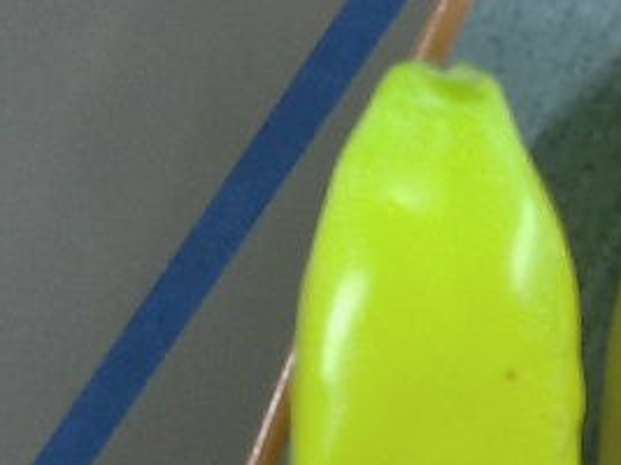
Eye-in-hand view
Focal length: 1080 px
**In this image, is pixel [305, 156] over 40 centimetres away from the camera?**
nope

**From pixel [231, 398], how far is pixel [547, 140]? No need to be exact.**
10 centimetres

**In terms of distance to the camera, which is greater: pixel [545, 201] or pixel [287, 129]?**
pixel [287, 129]

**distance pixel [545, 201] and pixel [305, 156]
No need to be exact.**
10 centimetres

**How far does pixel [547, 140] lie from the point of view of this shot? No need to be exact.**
16 centimetres

